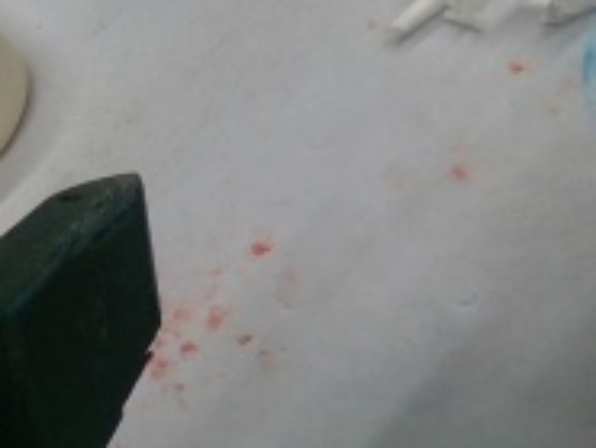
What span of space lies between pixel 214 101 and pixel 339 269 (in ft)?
0.22

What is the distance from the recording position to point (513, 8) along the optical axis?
6.45 inches

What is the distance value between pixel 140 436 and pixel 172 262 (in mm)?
40

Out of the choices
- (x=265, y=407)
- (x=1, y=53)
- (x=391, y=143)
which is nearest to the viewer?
(x=265, y=407)

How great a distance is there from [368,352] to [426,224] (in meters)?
0.03

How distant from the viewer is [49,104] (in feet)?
0.70

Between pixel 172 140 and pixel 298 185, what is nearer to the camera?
pixel 298 185

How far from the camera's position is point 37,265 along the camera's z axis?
0.269ft

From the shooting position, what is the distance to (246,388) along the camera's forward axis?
0.14 m

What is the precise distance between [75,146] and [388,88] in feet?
0.29

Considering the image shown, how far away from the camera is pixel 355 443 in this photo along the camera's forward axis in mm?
124

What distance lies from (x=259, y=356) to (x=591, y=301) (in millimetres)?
65

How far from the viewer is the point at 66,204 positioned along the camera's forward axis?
0.10 m

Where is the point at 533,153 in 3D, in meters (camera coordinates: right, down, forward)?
(0.049, -0.015, 0.141)

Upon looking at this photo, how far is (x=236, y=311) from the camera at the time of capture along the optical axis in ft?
0.49

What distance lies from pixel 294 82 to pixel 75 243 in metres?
0.10

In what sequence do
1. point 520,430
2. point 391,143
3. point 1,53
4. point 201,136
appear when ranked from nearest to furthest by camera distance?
point 520,430, point 391,143, point 201,136, point 1,53

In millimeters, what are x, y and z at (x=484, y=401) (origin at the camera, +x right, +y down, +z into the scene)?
(33, 31, 119)

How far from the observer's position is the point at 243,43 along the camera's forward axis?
7.69 inches

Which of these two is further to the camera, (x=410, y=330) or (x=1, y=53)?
(x=1, y=53)

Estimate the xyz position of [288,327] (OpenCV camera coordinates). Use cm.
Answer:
(-0.2, 2.1, 14.3)

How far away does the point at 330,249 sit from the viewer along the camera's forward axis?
14.9 cm

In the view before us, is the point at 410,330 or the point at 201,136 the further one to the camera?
the point at 201,136
